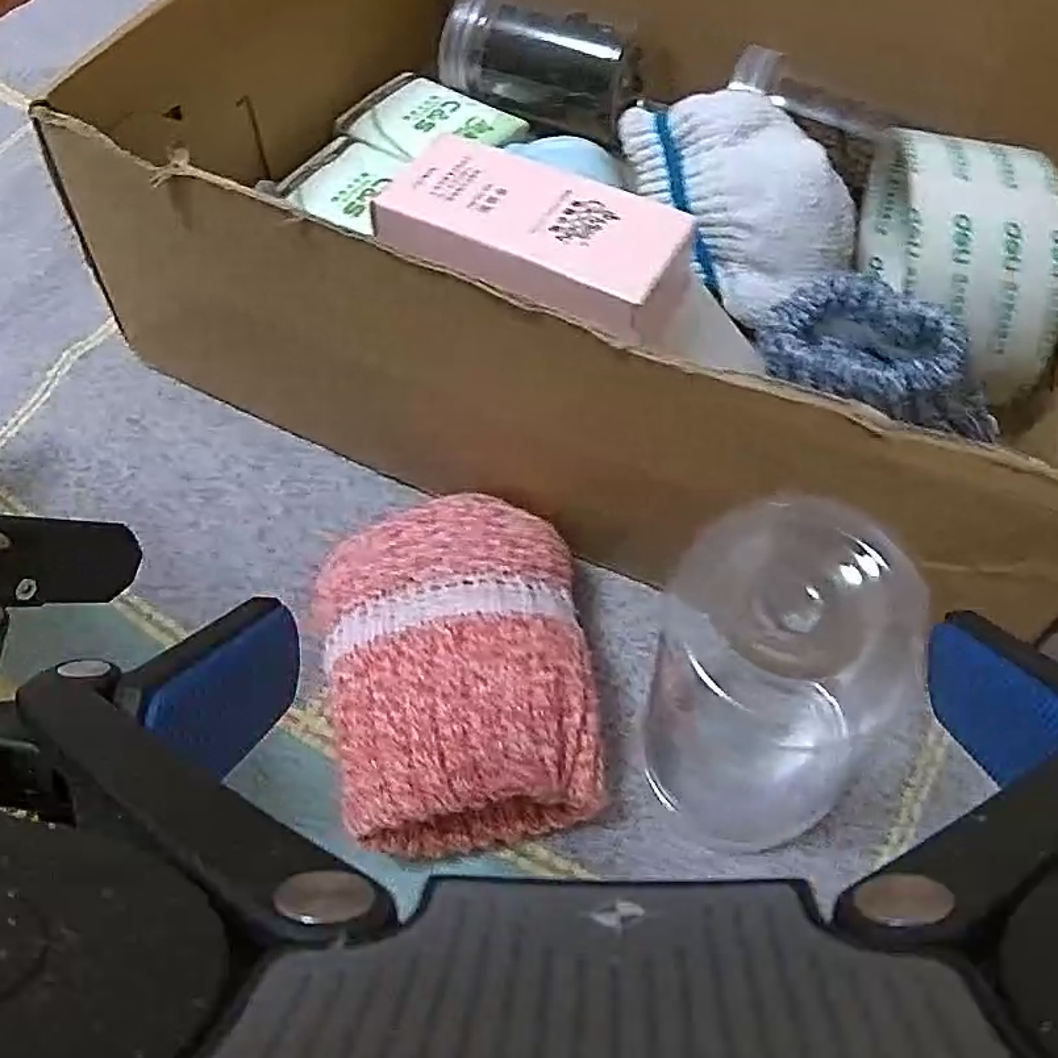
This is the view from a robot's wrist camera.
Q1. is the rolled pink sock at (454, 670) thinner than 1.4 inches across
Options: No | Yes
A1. No

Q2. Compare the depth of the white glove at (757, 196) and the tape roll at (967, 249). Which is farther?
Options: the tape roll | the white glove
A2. the white glove

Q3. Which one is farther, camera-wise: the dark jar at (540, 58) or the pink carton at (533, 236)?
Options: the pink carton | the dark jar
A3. the dark jar

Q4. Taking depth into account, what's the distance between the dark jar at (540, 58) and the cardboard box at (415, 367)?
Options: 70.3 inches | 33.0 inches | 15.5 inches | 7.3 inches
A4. 7.3 inches

